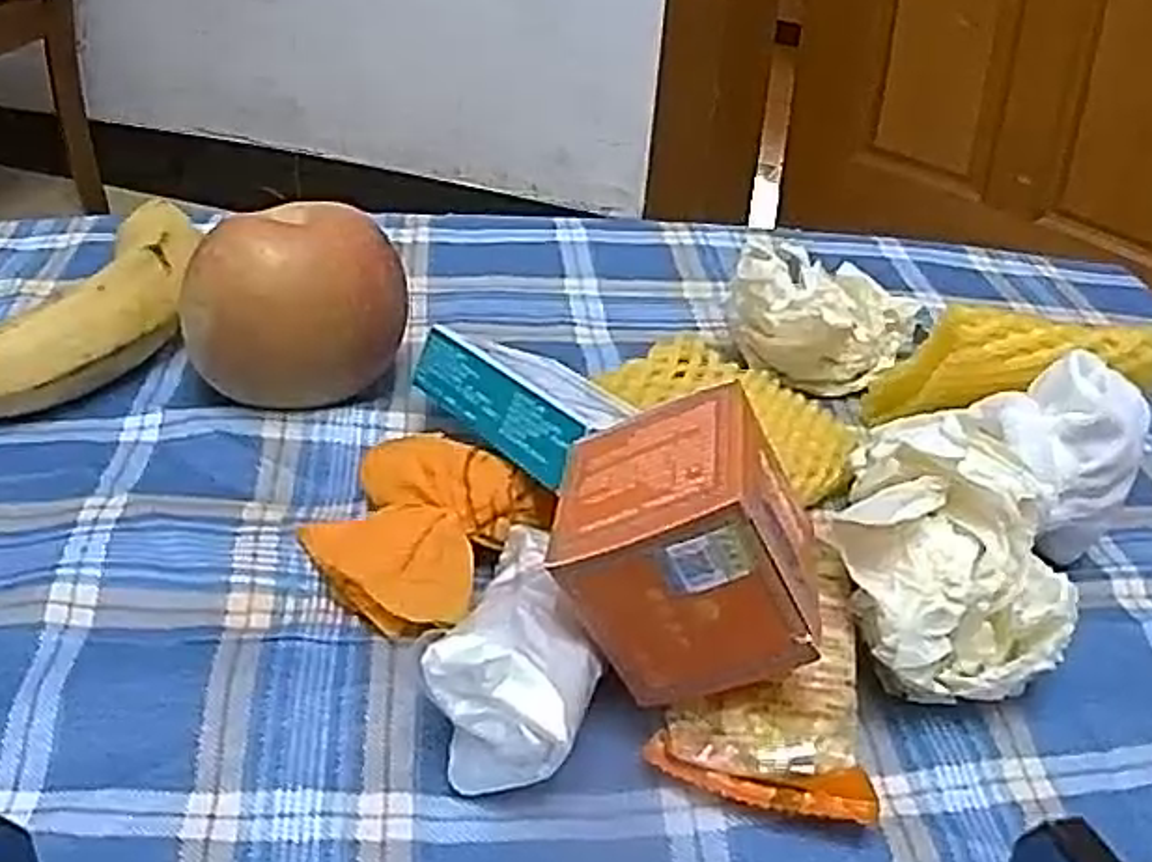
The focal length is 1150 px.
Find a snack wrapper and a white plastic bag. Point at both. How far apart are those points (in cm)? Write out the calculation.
Snack wrapper: pixel (766, 745), depth: about 24.3 cm
White plastic bag: pixel (519, 689), depth: about 23.4 cm
Gap in the image plane: about 5.6 cm
Depth gap = 24.3 - 23.4 = 0.9 cm
Distance = sqrt(gap in the image plane^2 + depth gap^2) = sqrt(5.6^2 + 0.9^2) = 5.7 cm
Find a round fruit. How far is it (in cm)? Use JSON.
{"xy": [295, 306], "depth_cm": 33.2}
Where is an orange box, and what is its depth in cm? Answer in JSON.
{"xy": [691, 553], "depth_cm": 22.5}
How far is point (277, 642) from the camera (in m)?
0.278
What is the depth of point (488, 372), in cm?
32.3
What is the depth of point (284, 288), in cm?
33.0
